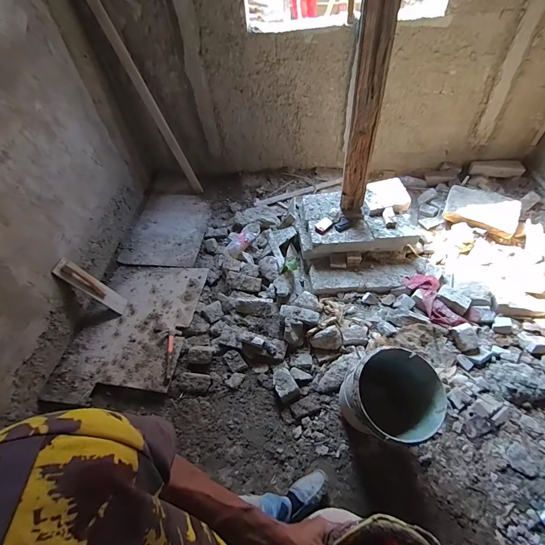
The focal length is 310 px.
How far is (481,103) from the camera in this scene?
6.305ft

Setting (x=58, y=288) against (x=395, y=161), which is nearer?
(x=58, y=288)

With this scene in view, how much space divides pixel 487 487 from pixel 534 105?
7.087 ft

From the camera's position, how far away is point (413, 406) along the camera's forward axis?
1373 mm

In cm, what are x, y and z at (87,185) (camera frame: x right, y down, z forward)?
(-95.2, -44.7, 160.7)

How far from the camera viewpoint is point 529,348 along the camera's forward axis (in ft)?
4.853

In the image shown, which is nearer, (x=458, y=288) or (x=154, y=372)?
(x=154, y=372)

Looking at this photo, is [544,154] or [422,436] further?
[544,154]

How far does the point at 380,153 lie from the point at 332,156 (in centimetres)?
33.5

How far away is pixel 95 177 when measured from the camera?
5.423ft

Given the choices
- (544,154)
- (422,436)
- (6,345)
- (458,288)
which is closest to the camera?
(422,436)

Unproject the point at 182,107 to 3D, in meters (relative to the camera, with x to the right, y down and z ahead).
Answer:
(-0.569, -1.043, 1.974)

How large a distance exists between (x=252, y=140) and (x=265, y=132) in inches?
4.36

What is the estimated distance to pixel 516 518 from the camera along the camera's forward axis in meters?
1.104

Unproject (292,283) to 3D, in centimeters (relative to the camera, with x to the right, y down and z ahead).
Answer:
(11.0, 6.2, 173.0)

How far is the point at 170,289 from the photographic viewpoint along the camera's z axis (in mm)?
1766

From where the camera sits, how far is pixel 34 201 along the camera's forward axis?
4.479 feet

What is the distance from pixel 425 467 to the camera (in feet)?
3.972

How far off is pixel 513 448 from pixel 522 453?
0.034 meters

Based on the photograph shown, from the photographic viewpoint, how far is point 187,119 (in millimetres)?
2032

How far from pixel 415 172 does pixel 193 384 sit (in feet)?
6.646

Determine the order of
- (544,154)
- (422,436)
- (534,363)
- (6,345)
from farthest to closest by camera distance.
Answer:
1. (544,154)
2. (534,363)
3. (6,345)
4. (422,436)

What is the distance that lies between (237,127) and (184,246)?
878mm
